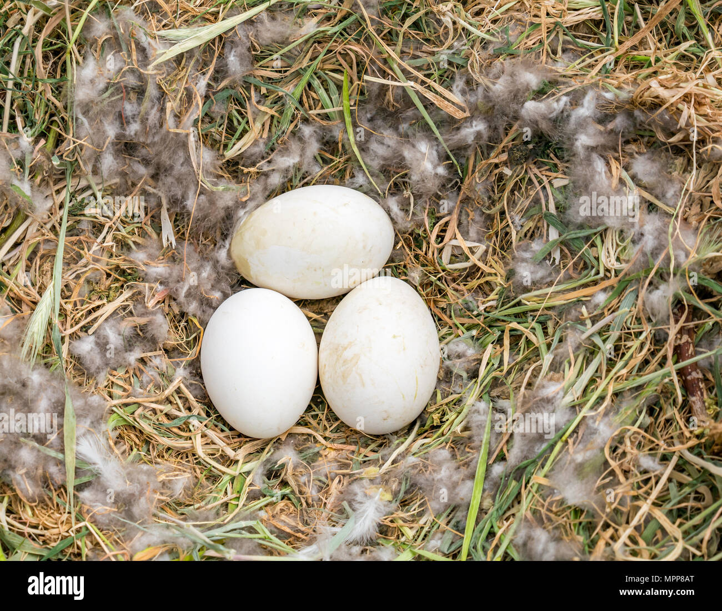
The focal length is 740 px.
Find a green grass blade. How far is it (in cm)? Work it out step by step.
Pixel: (476, 488)
Endpoints: (464, 560), (490, 405)
Size in the image = sqrt((490 - 464)**2 + (560 - 405)**2) = 157 px
True size ~ 7.5 cm
Distance from the camera = focal length * true size / size in the image = 740 * 7.5 / 157 = 35.4 cm
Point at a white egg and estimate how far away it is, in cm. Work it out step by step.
Pixel: (314, 242)
Endpoints: (230, 252), (392, 231)
Size in the image = sqrt((392 - 230)**2 + (252 - 231)**2) = 163 px
True size ~ 8.5 cm
Distance from the camera = focal length * true size / size in the image = 740 * 8.5 / 163 = 38.6 cm
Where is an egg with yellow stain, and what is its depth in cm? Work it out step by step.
Pixel: (379, 356)
Endpoints: (370, 433), (387, 277)
Size in the image = sqrt((387 - 370)**2 + (433 - 277)**2) = 157 px
True size ~ 7.9 cm
Distance from the camera = focal length * true size / size in the image = 740 * 7.9 / 157 = 37.2 cm
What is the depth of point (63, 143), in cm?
38.6
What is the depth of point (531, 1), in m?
0.390
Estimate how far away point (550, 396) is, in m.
0.361
